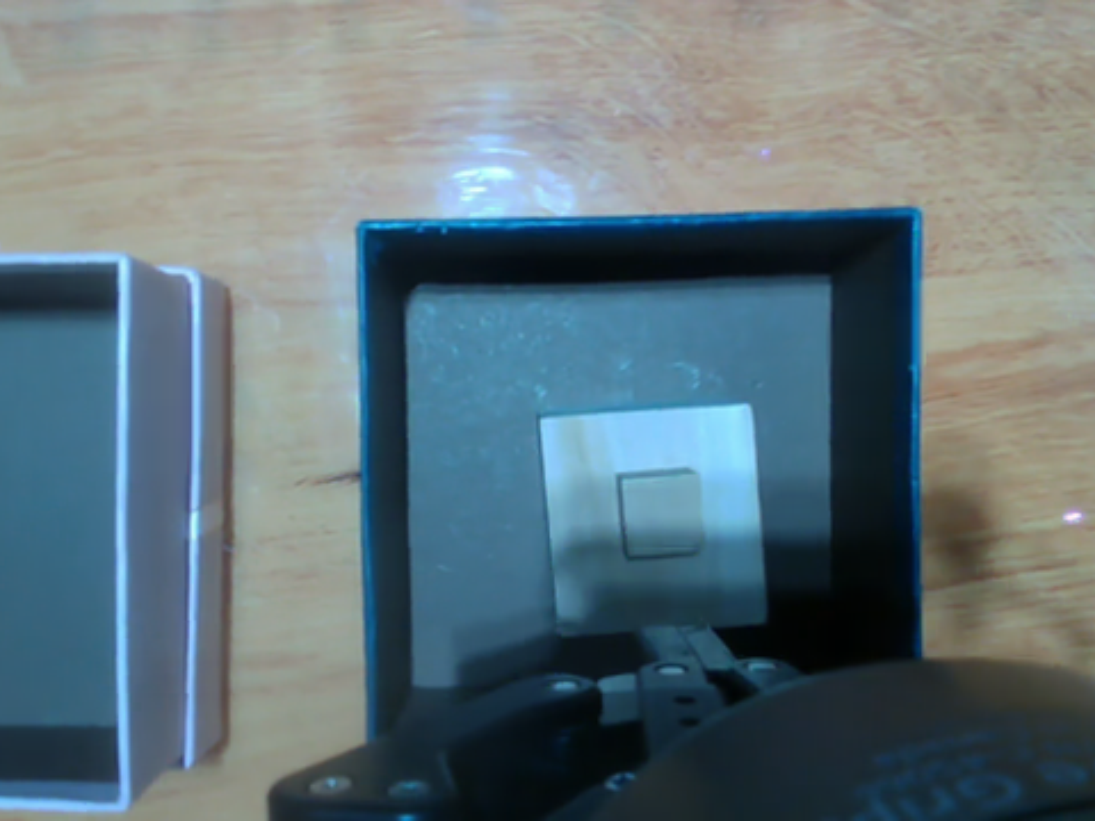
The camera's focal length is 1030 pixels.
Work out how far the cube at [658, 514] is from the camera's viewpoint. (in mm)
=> 276 mm
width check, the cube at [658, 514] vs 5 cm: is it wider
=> no
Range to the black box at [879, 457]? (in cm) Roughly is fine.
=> 30 cm
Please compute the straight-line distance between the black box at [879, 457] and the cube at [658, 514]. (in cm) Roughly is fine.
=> 7 cm
